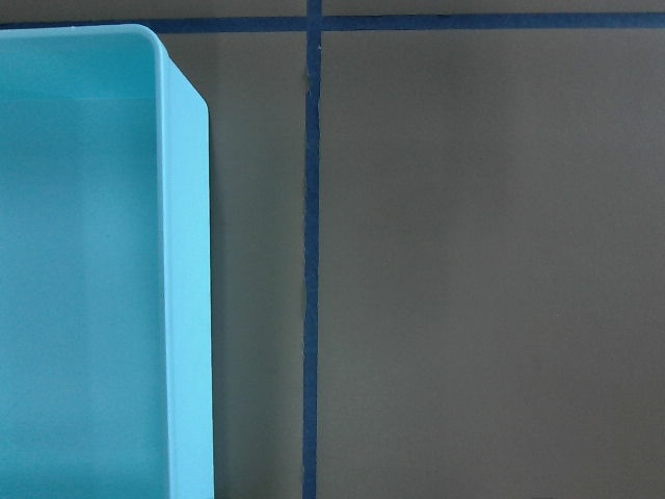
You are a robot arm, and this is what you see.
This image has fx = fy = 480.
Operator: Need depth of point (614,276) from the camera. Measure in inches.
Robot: 13.4 in
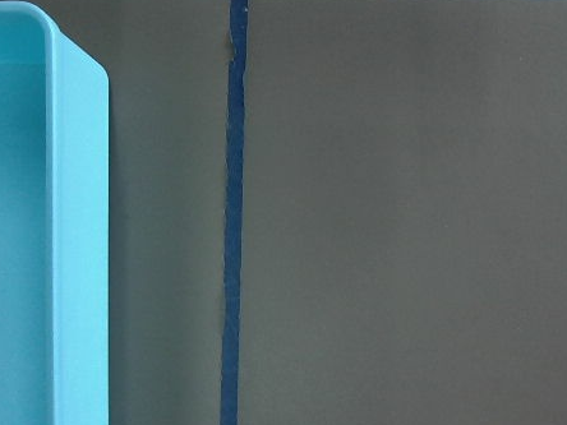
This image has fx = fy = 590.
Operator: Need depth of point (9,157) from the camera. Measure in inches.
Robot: 13.8 in
